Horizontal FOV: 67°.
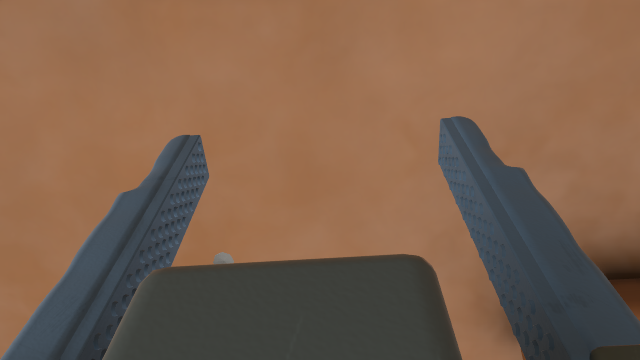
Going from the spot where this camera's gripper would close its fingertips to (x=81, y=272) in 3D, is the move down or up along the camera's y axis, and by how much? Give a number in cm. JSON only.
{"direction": "down", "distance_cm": 3.1}

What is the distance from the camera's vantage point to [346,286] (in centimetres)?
4.7

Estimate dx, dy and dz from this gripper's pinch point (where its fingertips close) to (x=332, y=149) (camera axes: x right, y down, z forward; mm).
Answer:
(6, -4, 66)

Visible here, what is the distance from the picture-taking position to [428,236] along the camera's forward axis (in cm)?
25.9

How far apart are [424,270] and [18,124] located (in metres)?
0.240

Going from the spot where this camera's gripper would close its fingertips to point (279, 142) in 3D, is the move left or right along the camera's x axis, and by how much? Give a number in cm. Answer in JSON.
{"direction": "left", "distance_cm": 2.0}

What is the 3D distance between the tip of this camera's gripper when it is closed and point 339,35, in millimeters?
65

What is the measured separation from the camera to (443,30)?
0.675 feet

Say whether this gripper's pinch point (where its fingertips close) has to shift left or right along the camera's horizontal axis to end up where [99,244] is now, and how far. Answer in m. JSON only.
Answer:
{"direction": "left", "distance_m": 0.051}

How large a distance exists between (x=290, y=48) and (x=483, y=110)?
93mm

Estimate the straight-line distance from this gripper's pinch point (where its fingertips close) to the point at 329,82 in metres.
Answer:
0.059

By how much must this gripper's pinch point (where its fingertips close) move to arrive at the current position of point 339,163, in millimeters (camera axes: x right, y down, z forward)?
(9, 3, 70)

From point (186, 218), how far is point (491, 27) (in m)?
0.149

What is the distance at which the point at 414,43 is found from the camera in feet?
0.685

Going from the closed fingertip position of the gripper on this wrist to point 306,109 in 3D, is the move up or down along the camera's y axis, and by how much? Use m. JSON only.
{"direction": "up", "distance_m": 0.022}

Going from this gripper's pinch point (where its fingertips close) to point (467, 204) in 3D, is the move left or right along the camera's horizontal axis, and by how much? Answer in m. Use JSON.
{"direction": "right", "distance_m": 0.040}

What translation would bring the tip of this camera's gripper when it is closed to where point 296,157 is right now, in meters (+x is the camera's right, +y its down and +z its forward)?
(-0.012, 0.000, 0.068)

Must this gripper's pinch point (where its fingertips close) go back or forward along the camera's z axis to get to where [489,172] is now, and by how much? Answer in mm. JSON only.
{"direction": "back", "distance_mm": 42}

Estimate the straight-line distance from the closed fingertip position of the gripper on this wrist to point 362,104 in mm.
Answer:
62

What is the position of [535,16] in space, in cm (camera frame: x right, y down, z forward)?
(9.0, -6.9, 20.3)
